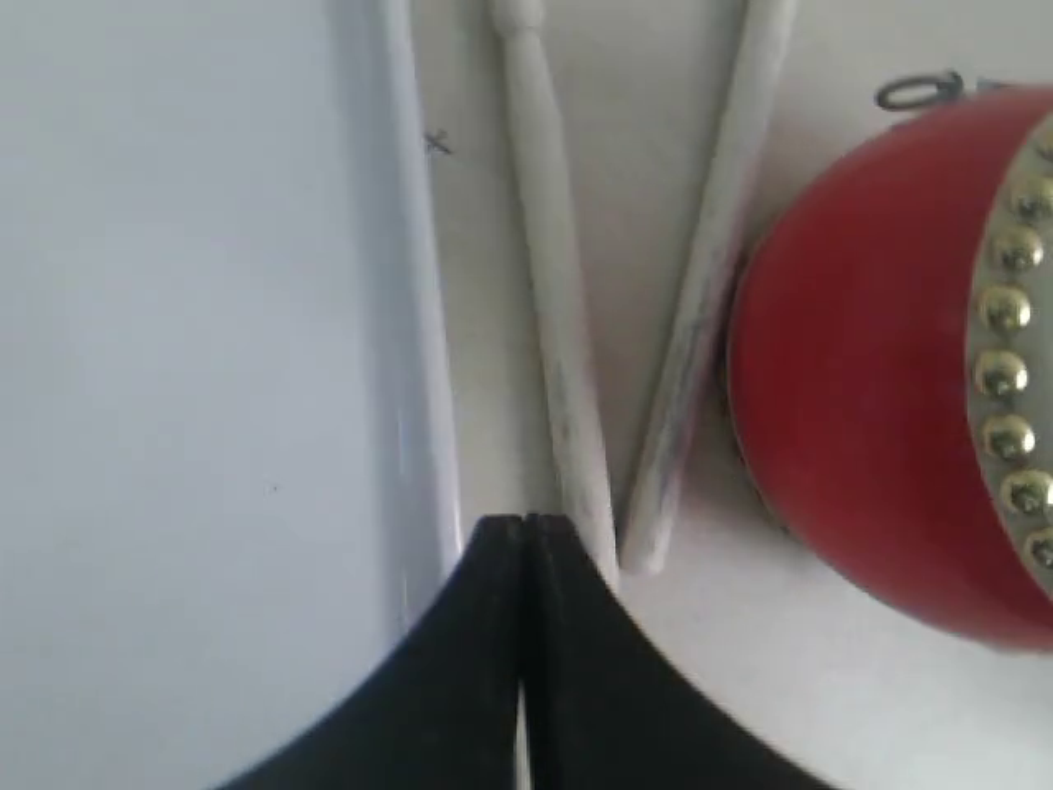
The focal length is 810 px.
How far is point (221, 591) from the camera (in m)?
0.20
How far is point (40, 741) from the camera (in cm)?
18.5
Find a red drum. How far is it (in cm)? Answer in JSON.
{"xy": [890, 353], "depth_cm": 17.7}
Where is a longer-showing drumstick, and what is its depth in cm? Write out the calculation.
Pixel: (535, 122)
Edge pixels: (535, 296), (581, 290)
Size in pixels = sqrt((581 - 535)^2 + (296 - 290)^2) = 46 px
True size ≈ 1.3 cm
Distance from the camera = focal length * true size / size in pixels = 810 * 1.3 / 46 = 22.9 cm
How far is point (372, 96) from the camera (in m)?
0.21
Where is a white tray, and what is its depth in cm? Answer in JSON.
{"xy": [227, 484], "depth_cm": 20.1}
